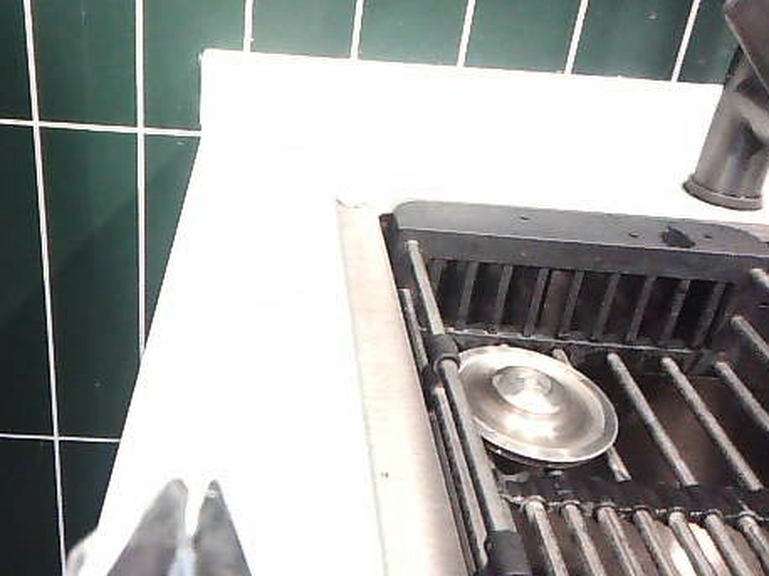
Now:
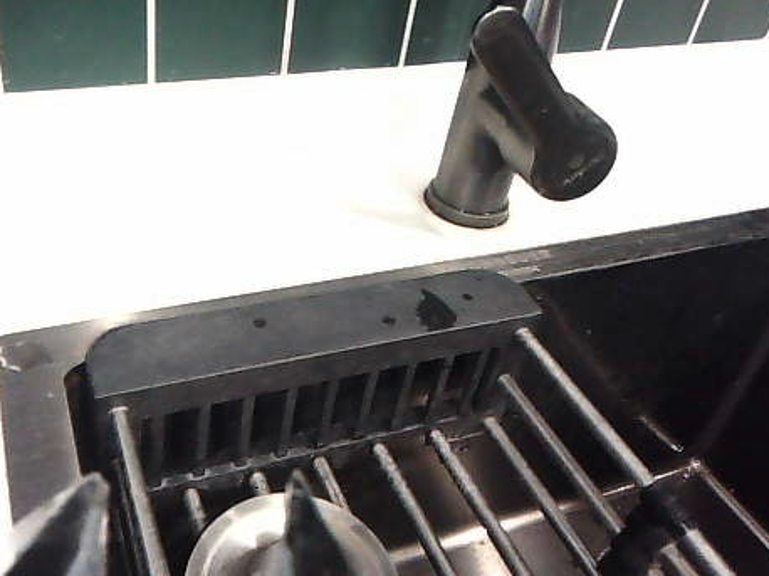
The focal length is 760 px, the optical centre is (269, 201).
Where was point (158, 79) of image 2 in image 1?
[466, 65]
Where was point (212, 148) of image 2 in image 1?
[499, 128]
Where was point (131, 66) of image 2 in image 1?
[447, 52]
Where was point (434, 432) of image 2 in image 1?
[666, 358]
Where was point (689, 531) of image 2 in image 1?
out of view
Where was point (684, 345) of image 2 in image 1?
out of view
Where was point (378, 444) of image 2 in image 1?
[613, 353]
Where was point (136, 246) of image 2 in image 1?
[432, 176]
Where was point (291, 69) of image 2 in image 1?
[574, 71]
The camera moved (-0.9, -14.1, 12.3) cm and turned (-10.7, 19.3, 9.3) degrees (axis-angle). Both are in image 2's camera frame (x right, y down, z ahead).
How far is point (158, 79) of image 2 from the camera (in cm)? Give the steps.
Same point in image 1: (466, 65)
Lens distortion: small
Corrected for the turn = (466, 65) rotated by (10.7, -19.3, -9.3) degrees = (172, -94)
Parallax in y = -94 − 79 = -173 px
Pixels from centre = -94 − 201 = -295 px
Depth = (focal length × move down − pixels from centre × move ahead) ÷ parallax = (760 × (-14.1) − (-295) × 12.3) ÷ (-173) = (-10716 − (-3628.5)) ÷ (-173) = -7087.5 ÷ (-173) = 41.0 cm
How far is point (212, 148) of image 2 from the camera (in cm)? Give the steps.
Same point in image 1: (499, 128)
Lens distortion: small
Corrected for the turn = (499, 128) rotated by (10.7, -19.3, -9.3) degrees = (214, -30)
Parallax in y = -30 − 148 = -178 px
Pixels from centre = -30 − 201 = -231 px
Depth = (focal length × move down − pixels from centre × move ahead) ÷ parallax = (760 × (-14.1) − (-231) × 12.3) ÷ (-178) = (-10716 − (-2841.3)) ÷ (-178) = -7874.7 ÷ (-178) = 44.2 cm
